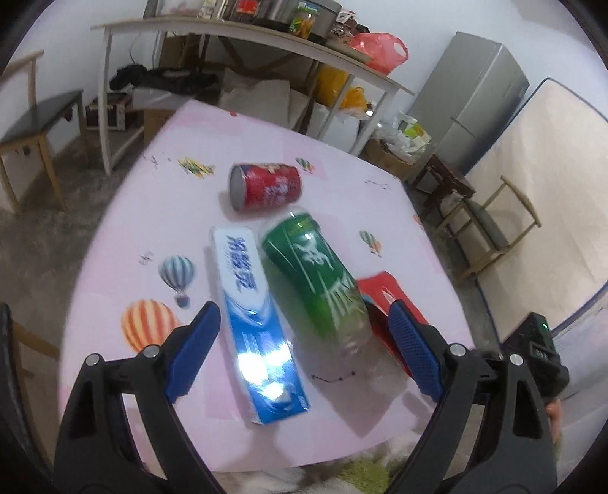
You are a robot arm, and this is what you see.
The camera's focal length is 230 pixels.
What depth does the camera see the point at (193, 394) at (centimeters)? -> About 15.6 centimeters
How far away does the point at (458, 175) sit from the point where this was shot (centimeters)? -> About 133.2 centimeters
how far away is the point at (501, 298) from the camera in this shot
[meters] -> About 1.166 meters
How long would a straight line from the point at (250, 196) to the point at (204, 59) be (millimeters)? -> About 1789 millimeters
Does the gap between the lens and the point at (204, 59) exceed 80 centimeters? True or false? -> True
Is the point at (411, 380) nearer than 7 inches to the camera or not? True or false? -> False
